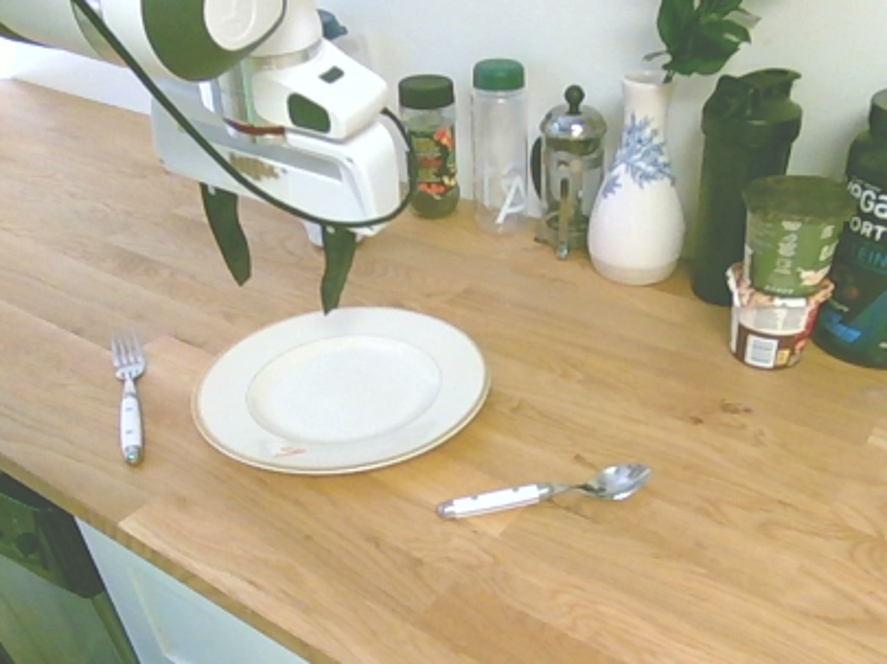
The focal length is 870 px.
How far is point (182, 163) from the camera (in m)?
0.67
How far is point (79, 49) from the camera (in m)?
0.50
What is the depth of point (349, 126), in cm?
58.0
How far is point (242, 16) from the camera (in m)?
0.49
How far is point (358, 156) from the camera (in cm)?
59.7
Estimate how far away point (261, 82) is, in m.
0.57
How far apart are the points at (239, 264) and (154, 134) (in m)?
0.12
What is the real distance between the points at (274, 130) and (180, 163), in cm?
10.8
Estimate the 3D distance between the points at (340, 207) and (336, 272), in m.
0.07
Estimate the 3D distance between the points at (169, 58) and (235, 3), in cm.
4.8
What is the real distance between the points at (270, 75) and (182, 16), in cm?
11.2
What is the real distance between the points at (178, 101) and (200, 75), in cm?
16.0
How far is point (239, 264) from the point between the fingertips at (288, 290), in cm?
4.5
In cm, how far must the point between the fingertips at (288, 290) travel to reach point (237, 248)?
5.2
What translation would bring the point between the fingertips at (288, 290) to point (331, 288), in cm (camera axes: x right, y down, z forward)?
4.6, 0.5, -3.9
